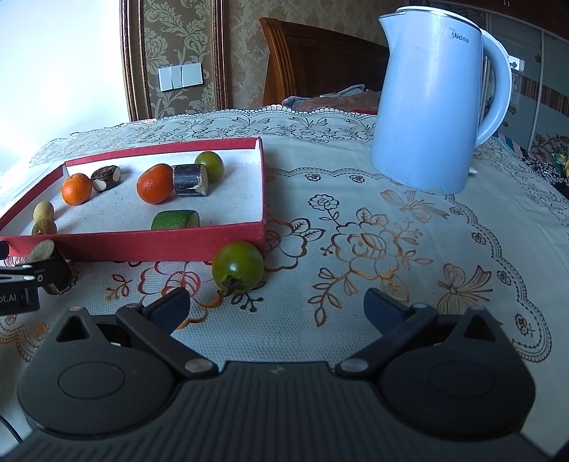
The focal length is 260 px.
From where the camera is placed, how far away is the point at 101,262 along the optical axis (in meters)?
0.19

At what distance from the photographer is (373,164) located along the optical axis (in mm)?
343

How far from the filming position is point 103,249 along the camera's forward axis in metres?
0.18

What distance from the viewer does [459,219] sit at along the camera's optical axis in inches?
9.35

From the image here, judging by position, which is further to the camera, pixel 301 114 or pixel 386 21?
pixel 301 114

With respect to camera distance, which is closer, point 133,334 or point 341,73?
point 133,334

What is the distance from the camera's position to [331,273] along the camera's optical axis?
0.18 meters

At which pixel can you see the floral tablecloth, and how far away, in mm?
(391, 249), 204 mm

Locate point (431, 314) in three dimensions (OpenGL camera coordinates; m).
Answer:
(0.053, -0.030, -0.076)

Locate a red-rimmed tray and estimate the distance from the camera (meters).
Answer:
(142, 245), 0.176 meters

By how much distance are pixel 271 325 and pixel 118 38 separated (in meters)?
0.97

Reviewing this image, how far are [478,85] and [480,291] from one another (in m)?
0.24

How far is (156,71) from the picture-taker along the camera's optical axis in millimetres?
749

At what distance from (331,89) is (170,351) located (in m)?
1.48

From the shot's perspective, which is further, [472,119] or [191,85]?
[191,85]

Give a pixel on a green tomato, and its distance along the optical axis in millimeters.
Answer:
(237, 267), 156 millimeters

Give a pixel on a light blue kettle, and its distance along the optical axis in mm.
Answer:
[434,107], 242 mm

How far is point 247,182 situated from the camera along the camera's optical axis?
0.953 ft

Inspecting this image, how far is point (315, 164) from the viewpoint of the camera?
33.5 centimetres

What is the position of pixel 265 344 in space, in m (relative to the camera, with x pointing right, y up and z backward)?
(-0.007, -0.067, -0.140)

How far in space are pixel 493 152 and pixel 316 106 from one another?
0.73 meters
